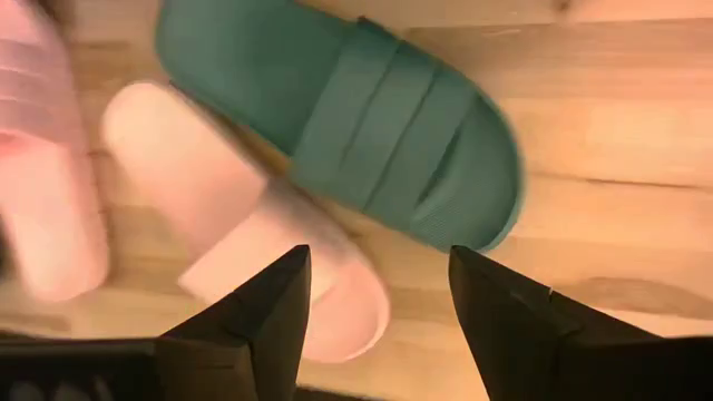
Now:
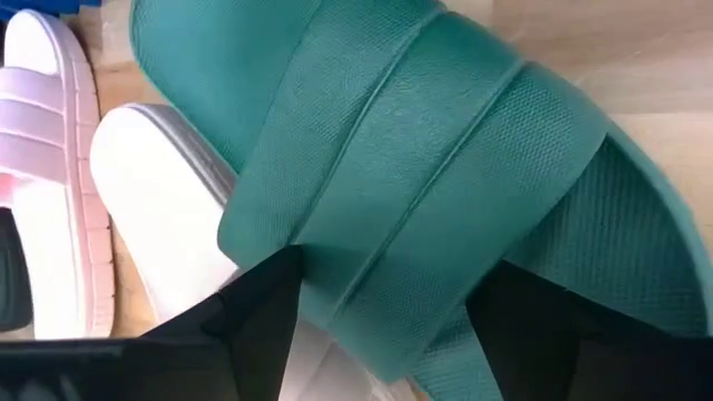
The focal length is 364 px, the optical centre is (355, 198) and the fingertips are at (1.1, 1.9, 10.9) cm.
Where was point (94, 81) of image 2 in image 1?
[67, 53]
